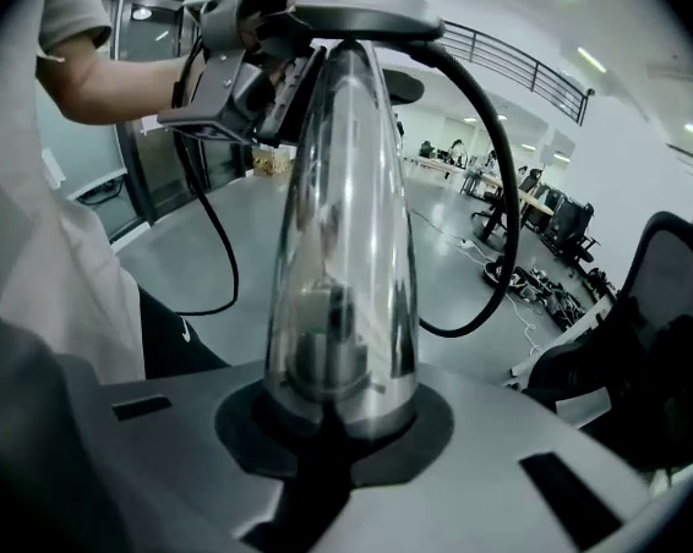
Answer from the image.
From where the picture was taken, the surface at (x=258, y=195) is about 215.2 centimetres away.
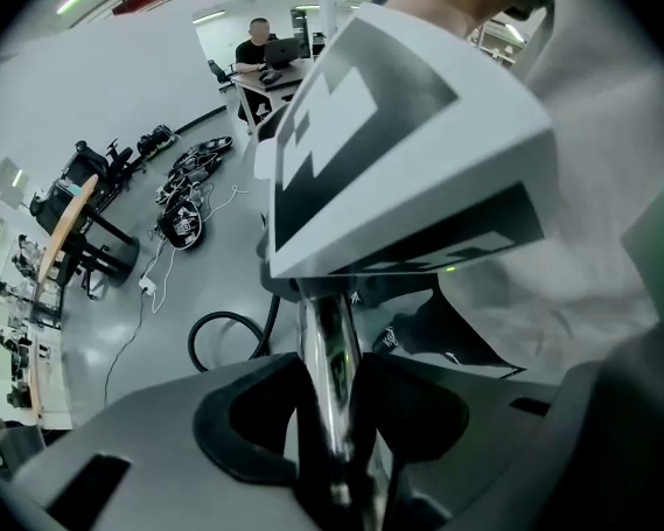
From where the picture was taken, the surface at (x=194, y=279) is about 105.4 centimetres away.
